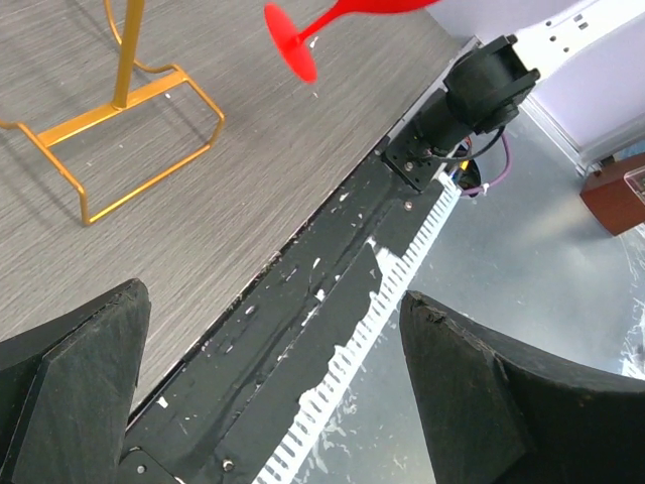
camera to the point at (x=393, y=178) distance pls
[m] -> 0.551 metres.
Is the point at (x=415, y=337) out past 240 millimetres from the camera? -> No.
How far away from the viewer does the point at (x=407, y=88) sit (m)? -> 0.640 metres.
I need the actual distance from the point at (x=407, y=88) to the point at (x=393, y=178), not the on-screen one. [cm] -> 17.3 centimetres.
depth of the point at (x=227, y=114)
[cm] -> 46.0 centimetres.
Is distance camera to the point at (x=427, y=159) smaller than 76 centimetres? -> Yes.
